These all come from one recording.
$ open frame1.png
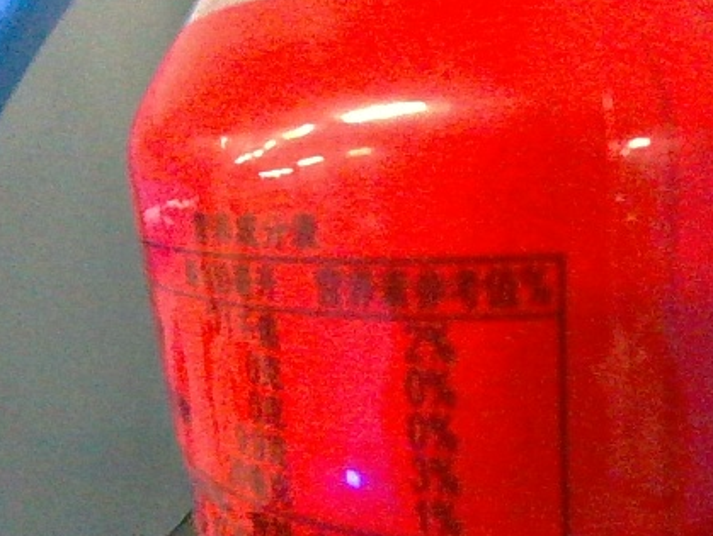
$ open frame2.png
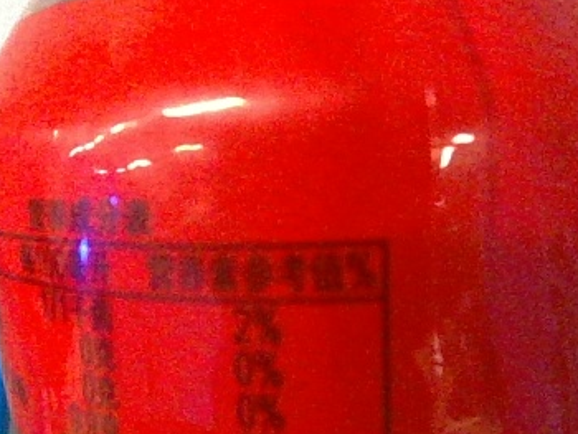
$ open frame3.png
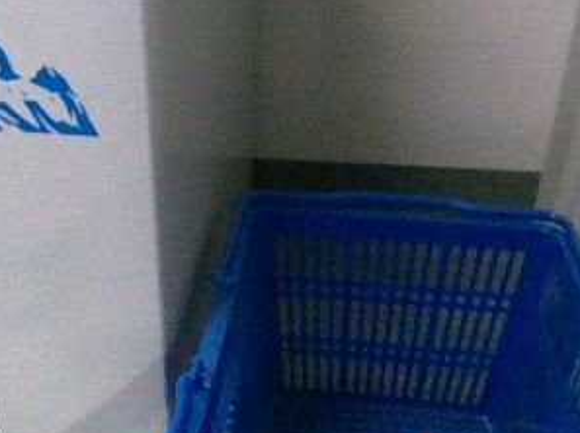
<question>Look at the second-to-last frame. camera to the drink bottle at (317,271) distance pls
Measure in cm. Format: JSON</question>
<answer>{"value_cm": 5.8}</answer>
